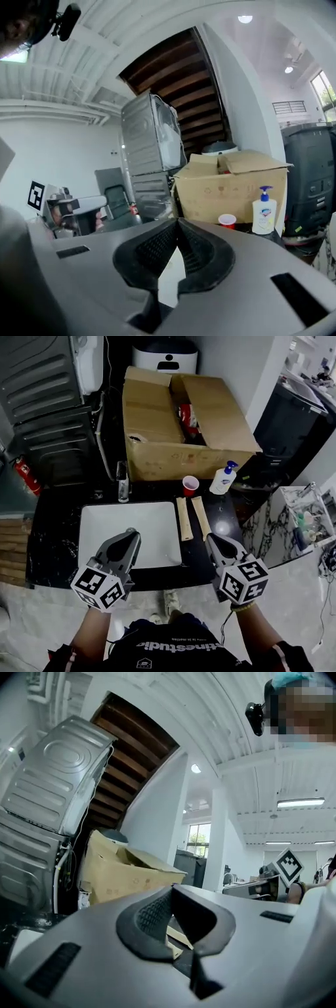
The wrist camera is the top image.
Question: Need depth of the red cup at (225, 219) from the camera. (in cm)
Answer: 34.7cm

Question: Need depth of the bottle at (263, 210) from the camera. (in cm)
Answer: 24.3cm

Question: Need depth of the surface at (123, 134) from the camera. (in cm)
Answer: 108.7cm

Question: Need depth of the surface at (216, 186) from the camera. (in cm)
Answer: 39.2cm

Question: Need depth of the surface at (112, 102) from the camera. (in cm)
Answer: 166.2cm

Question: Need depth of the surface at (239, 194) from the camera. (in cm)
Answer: 34.3cm

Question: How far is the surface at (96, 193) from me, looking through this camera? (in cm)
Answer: 188.8cm

